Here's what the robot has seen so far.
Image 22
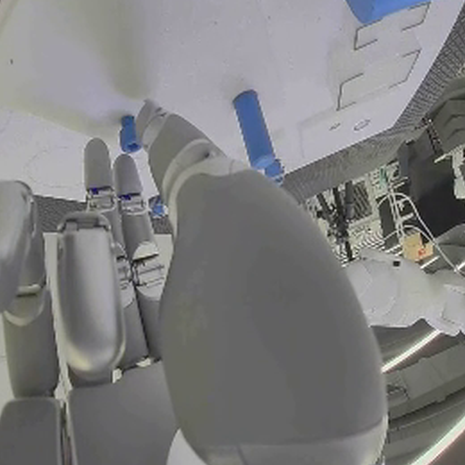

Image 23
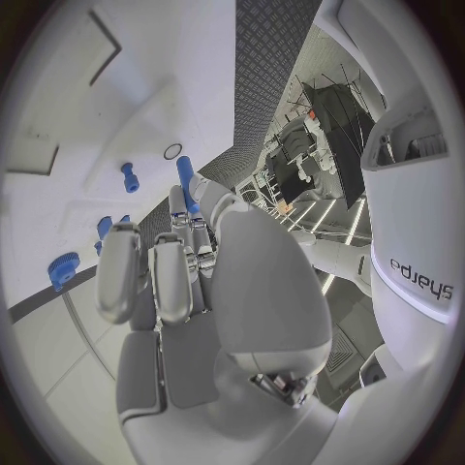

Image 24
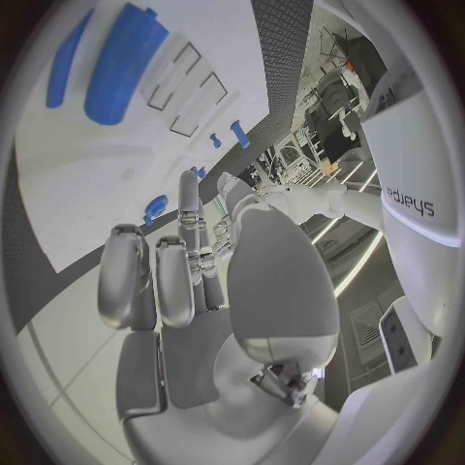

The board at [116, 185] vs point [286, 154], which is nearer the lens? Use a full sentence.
Of point [286, 154] and the board at [116, 185], the one nearer the lens is the board at [116, 185].
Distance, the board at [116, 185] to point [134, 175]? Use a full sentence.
The distance from the board at [116, 185] to point [134, 175] is 1.1 in.
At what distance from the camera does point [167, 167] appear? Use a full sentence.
The image puts point [167, 167] at a depth of 8.0 in.
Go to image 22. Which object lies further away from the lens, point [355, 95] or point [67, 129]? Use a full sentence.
From the camera's viewpoint, the farther of point [355, 95] and point [67, 129] is point [355, 95].
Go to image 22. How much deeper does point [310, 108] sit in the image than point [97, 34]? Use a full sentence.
Point [310, 108] is farther from the camera than point [97, 34] by 4.9 in.
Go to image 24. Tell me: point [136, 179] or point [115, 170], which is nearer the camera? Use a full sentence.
Of point [136, 179] and point [115, 170], the one in front from the camera's view is point [115, 170].
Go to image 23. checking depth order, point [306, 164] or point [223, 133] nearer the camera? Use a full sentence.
Looking at point [306, 164] and point [223, 133], what sits nearer the lens is point [223, 133].
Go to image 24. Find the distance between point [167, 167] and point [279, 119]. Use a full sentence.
As the crow flies, point [167, 167] to point [279, 119] is 14.3 in.
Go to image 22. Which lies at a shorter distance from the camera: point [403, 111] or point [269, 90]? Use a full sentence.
In the depth comparison of point [403, 111] and point [269, 90], the closer one is point [269, 90].
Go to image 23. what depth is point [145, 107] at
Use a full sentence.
The distance between the lens and point [145, 107] is 2.5 in.
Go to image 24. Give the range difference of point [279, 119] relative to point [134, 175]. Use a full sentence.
Along the optical axis, point [279, 119] is offset behind point [134, 175] by 7.6 in.
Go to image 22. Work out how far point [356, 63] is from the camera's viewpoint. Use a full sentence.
The estimated depth of point [356, 63] from the camera is 5.4 in.
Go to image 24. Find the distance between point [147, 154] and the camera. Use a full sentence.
The depth at point [147, 154] is 5.5 in.
